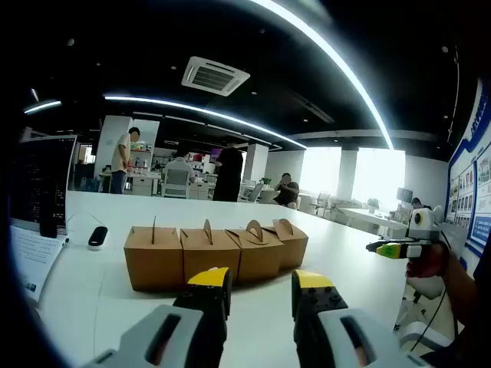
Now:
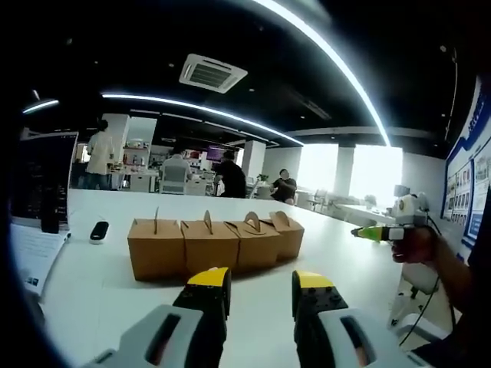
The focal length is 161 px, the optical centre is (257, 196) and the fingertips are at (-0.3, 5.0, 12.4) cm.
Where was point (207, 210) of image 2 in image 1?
[206, 219]
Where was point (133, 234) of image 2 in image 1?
[129, 243]
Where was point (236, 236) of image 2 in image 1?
[237, 246]
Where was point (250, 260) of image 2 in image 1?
[251, 271]
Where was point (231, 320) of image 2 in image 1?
[231, 322]
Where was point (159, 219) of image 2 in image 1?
[158, 227]
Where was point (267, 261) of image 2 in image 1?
[269, 271]
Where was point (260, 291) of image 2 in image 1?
[261, 302]
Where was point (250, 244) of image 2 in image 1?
[252, 255]
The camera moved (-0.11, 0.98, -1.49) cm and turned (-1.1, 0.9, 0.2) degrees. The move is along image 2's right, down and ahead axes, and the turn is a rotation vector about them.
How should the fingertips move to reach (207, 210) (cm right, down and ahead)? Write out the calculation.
Match in image 1: (206, 219)
Lens distortion: small
Without the rotation = (206, 219) rotated by (1.1, -0.9, -0.2) degrees = (203, 216)
Disparity in y = 216 - 210 = 6 px, too small to triangulate
Estimated depth ≈ 30.0 cm
Right of the camera ≈ -9.6 cm
Down from the camera ≈ 2.6 cm
From the fingertips = (right, down, depth) - fingertips = (-9.6, 2.6, 30.0) - (-0.3, 5.0, 12.4) = (-9.3, -2.4, 17.6) cm
Would closing now pinch that exact spot? no
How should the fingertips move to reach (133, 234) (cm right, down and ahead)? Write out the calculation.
Match in image 1: (129, 243)
Lens distortion: too large to triangulate
Estimated depth ≈ 19.3 cm
Right of the camera ≈ -19.5 cm
Down from the camera ≈ 5.8 cm
From the fingertips = (right, down, depth) - fingertips = (-19.5, 5.8, 19.3) - (-0.3, 5.0, 12.4) = (-19.2, 0.8, 6.9) cm
Would closing now pinch that exact spot? no
